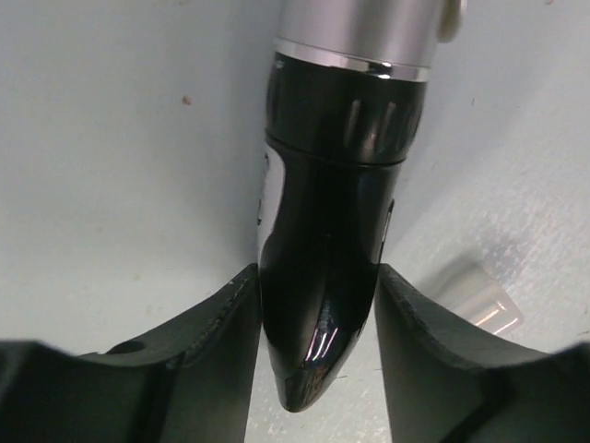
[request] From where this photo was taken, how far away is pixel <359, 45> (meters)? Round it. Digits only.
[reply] 0.09
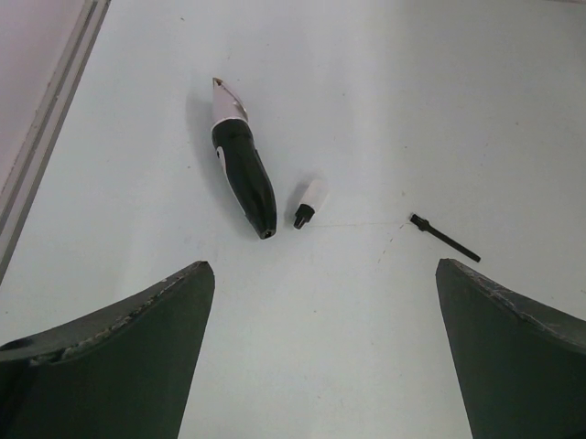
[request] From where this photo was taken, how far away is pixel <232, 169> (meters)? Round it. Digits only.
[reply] 0.39
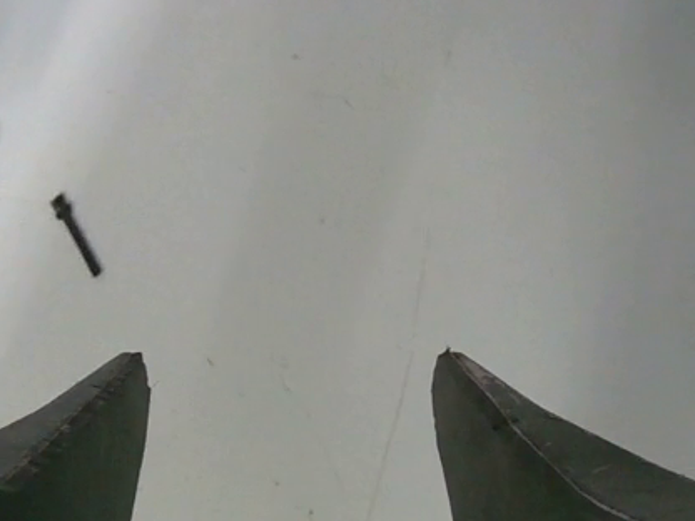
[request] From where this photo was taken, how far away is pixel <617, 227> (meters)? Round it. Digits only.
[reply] 0.38
